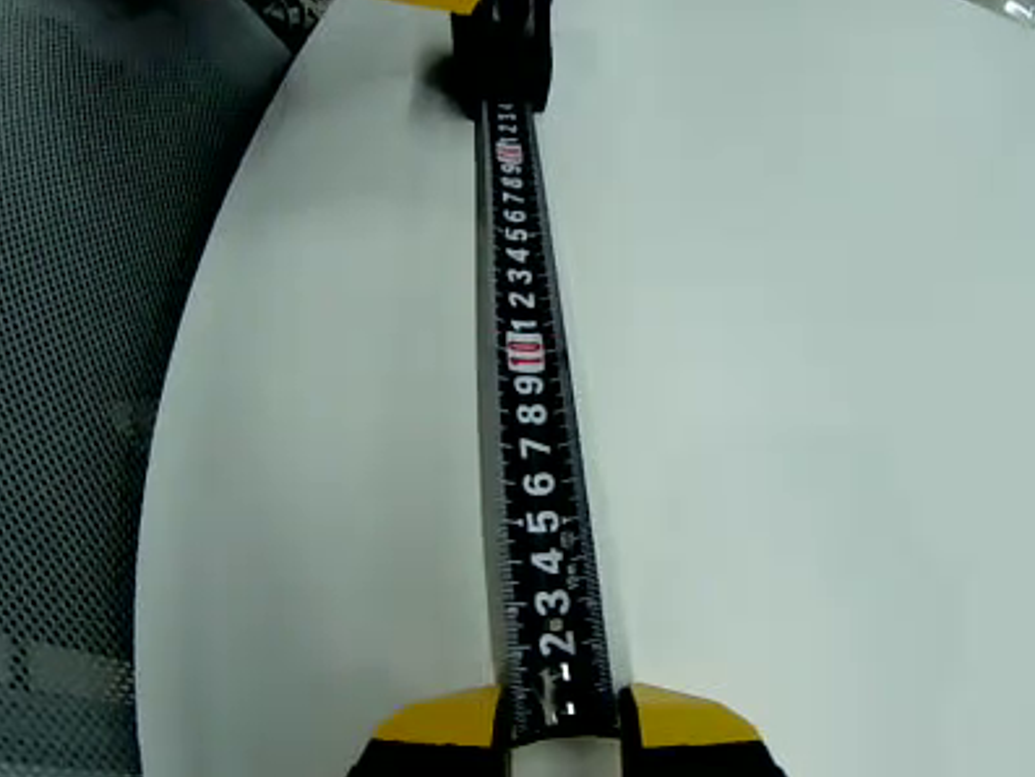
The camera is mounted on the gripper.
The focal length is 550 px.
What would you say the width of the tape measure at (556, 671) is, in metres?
Around 0.024 m, I'd say.
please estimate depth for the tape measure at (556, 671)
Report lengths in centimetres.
11.8 cm from the camera.
